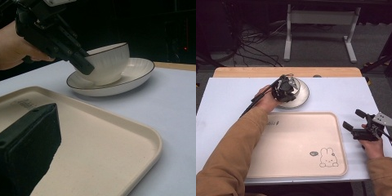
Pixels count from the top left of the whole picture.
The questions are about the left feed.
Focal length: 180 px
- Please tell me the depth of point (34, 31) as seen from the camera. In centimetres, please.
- 28.6cm
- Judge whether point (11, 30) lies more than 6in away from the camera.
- yes
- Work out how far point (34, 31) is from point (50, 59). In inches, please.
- 2.1in
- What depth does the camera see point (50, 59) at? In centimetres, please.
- 32.7cm
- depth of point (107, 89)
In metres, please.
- 0.291m
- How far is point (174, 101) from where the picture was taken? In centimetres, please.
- 25.7cm
